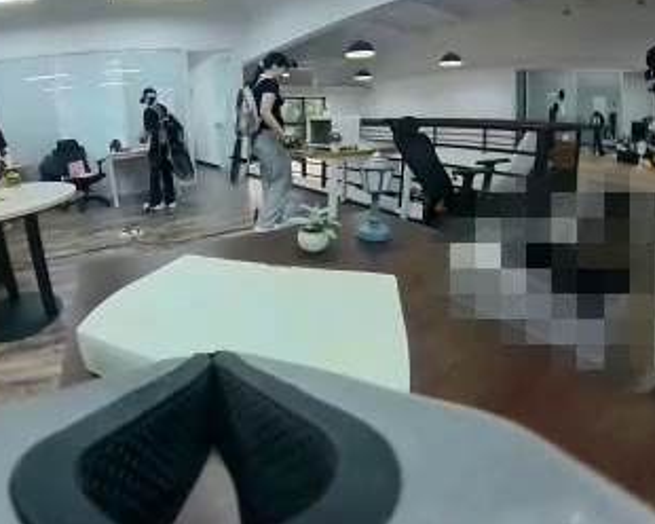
Determine whether point x=233, y=85 is positioned at a distance of less than 3 m from the camera. Answer yes or no.
No
What's the camera's distance to point x=108, y=17? I need it in m. A rough figure will do.
3.0 m
Would you say point x=87, y=375 is behind point x=440, y=339, depth-wise, from the camera's view? Answer yes or no.
No
please estimate depth for the laptop @ x=263, y=317
I need it in m. A rough figure will do.
0.4 m
